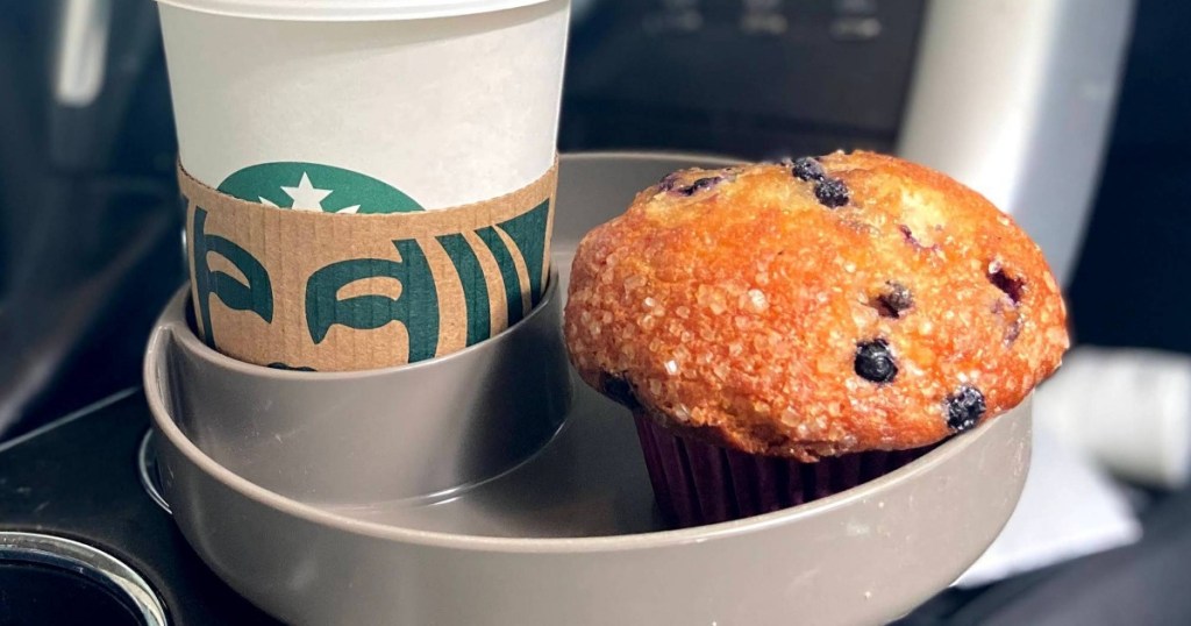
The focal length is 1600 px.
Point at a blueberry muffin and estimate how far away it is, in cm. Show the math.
Pixel: (807, 325)
Edge pixels: (572, 353), (1057, 292)
Size in pixels = √((1057 - 572)² + (353 - 292)²) = 489 px
Real size ≈ 10.2 cm
Distance from the camera = focal length · real size / size in pixels = 1600 · 10.2 / 489 = 33.4 cm
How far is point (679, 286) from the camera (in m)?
0.333
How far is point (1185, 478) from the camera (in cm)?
51.0
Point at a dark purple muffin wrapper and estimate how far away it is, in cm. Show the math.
Pixel: (747, 477)
Edge pixels: (649, 477), (933, 446)
Size in pixels = √((933 - 649)² + (477 - 446)²) = 286 px
Real size ≈ 6.1 cm
Distance from the camera = focal length · real size / size in pixels = 1600 · 6.1 / 286 = 34.1 cm
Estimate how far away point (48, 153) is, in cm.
44.6
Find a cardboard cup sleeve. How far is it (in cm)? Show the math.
Pixel: (361, 276)
Edge pixels: (193, 286), (547, 269)
Size in pixels = √((547 - 193)² + (286 - 269)²) = 354 px
Real size ≈ 7.7 cm
Distance from the camera = focal length · real size / size in pixels = 1600 · 7.7 / 354 = 34.8 cm
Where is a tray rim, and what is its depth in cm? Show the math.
Pixel: (542, 543)
Edge pixels: (155, 425), (1025, 419)
Size in pixels = √((1025 - 155)² + (425 - 419)²) = 870 px
Real size ≈ 16.4 cm
Distance from the camera = focal length · real size / size in pixels = 1600 · 16.4 / 870 = 30.2 cm
